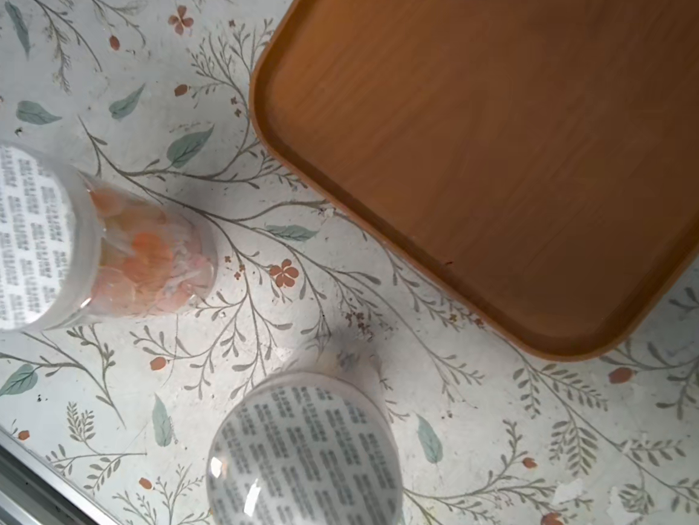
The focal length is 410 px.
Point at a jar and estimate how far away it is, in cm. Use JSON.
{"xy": [42, 246], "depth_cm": 12.0}
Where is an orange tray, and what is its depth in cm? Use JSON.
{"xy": [542, 120], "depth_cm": 20.0}
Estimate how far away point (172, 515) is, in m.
0.248
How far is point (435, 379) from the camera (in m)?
0.219
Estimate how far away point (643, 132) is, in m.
0.192
